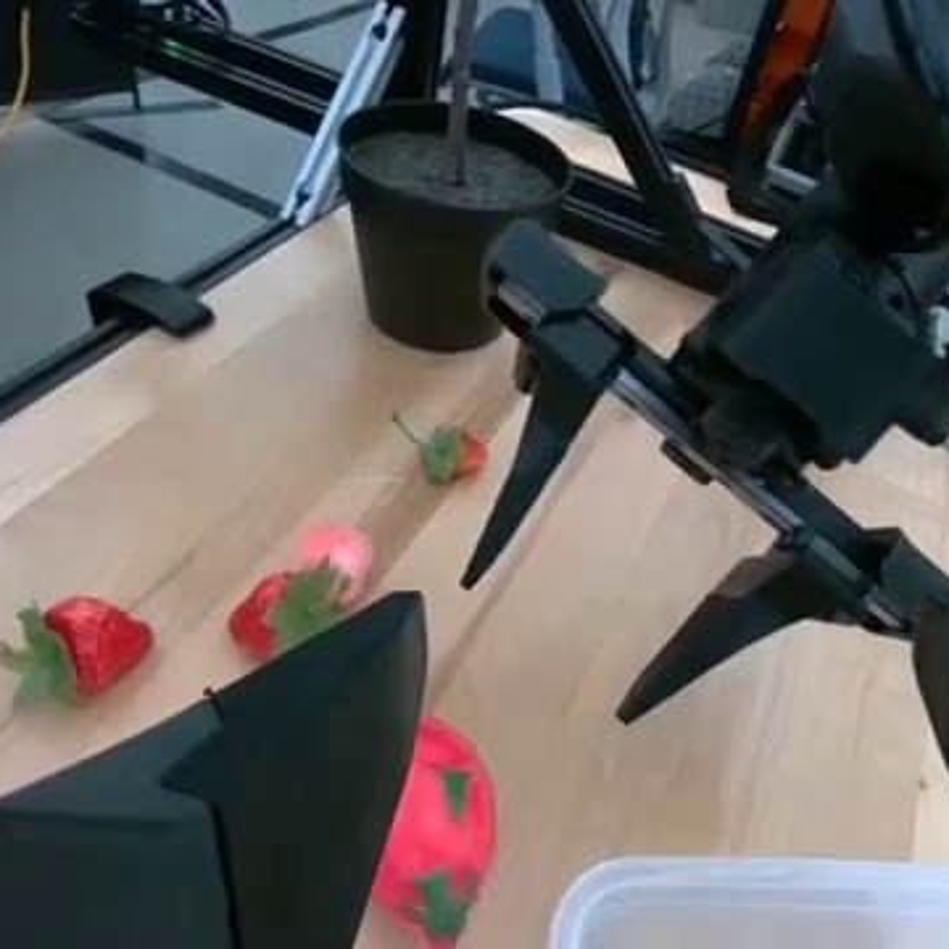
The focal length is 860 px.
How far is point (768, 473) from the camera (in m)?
0.26
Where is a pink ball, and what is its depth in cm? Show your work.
Location: (333, 541)
Edge pixels: (309, 528), (367, 582)
Size in pixels = √((367 - 309)² + (582 - 528)²) = 79 px
True size ≈ 3.1 cm
Distance = focal length · true size / size in pixels = 860 · 3.1 / 79 = 33.7 cm
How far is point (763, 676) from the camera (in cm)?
35.8
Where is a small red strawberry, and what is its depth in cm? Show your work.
Location: (293, 607)
Edge pixels: (231, 636), (338, 583)
Size in pixels = √((338 - 231)² + (636 - 583)²) = 119 px
True size ≈ 4.3 cm
Distance = focal length · true size / size in pixels = 860 · 4.3 / 119 = 31.1 cm
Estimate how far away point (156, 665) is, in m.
0.30
